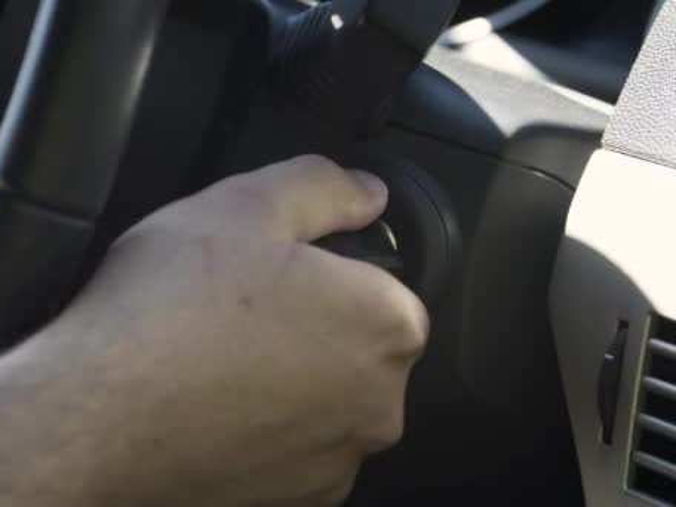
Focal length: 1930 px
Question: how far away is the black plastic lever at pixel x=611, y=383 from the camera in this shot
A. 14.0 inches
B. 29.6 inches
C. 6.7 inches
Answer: B

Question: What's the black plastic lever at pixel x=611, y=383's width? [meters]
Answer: 0.008 meters

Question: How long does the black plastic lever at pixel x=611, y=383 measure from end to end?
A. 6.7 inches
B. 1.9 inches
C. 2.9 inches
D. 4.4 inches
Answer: B

